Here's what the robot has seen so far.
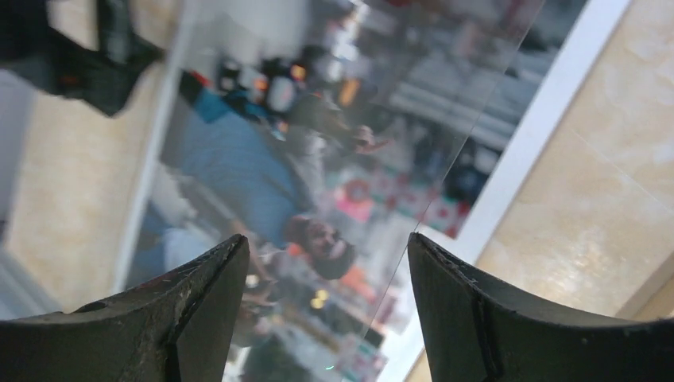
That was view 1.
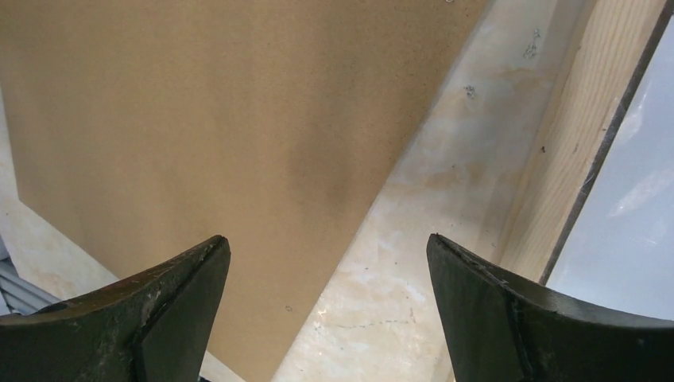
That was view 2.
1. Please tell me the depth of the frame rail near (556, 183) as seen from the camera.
roughly 0.137 metres
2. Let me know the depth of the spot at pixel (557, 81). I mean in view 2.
roughly 0.124 metres
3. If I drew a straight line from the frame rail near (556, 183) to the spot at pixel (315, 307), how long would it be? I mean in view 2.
roughly 0.156 metres
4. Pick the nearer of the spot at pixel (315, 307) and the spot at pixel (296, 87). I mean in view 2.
the spot at pixel (296, 87)
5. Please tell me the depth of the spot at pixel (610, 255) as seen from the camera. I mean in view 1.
roughly 0.195 metres
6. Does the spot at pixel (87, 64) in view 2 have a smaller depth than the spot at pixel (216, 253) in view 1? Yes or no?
no
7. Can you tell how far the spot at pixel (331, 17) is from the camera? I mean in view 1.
roughly 0.239 metres
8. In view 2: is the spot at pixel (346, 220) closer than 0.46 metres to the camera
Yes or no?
yes
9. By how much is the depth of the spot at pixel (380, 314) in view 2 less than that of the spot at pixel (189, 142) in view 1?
0.100 metres
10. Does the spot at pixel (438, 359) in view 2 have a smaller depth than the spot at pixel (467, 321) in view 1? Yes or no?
no
